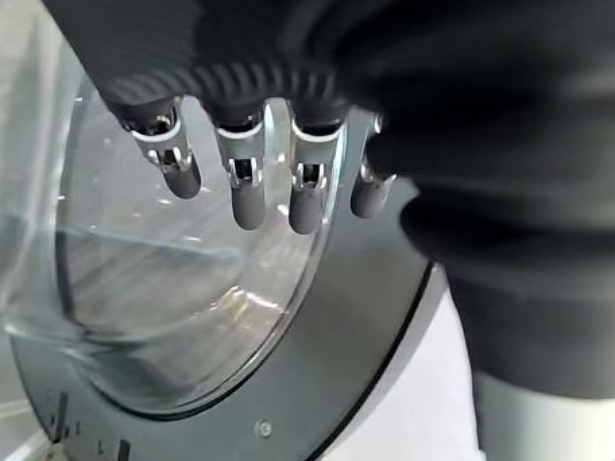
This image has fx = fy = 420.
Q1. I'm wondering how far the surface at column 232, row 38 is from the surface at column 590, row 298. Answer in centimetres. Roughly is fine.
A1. Close to 7 centimetres.

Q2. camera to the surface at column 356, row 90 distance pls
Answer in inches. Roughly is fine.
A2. Its depth is about 3 inches.

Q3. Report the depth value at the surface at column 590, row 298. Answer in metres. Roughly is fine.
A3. It's roughly 0.06 metres from the lens.

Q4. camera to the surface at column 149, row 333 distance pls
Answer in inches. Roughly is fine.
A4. I'd say 11 inches.

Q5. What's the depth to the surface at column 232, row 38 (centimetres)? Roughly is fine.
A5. It's roughly 7 centimetres from the lens.

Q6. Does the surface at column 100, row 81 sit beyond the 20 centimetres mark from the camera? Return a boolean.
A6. false

